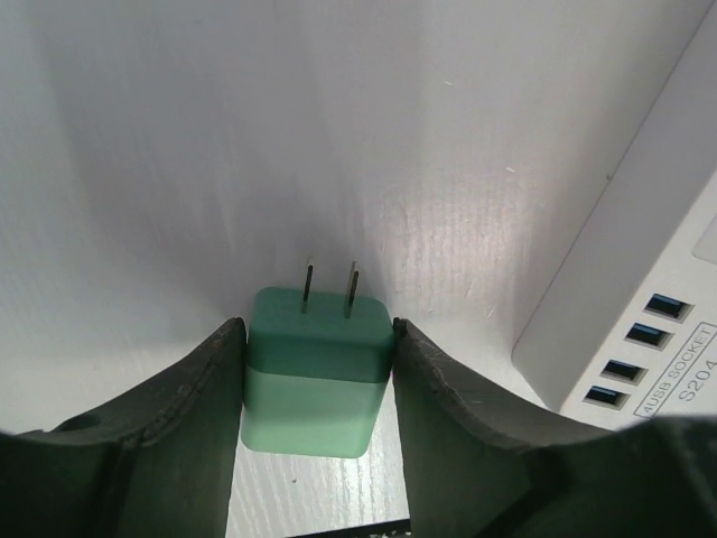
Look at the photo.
Question: the depth at the spot at (696, 135)?
Answer: approximately 0.127 m

Question: Distance between the spot at (474, 448) and the spot at (155, 433) please
Answer: approximately 0.044 m

Question: What distance separates the spot at (174, 144) from the camera?
Answer: approximately 0.127 m

Question: From the camera's point of view, is the spot at (648, 299) or the spot at (474, 448) farther away?
Answer: the spot at (648, 299)

Question: Given the spot at (681, 177) and the spot at (155, 433), return the one farther from the camera.
Answer: the spot at (681, 177)

Question: Say the depth of the spot at (696, 265).
Answer: approximately 0.131 m

